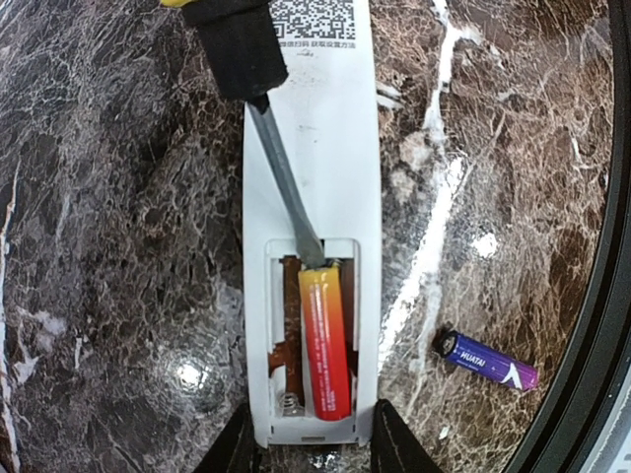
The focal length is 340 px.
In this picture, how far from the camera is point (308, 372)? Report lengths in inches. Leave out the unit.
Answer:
3.6
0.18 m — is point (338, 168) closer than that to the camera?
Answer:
yes
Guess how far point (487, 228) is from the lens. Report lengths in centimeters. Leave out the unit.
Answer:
11.0
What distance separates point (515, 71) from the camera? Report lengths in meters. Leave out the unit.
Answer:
0.115
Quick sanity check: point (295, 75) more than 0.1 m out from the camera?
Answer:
no
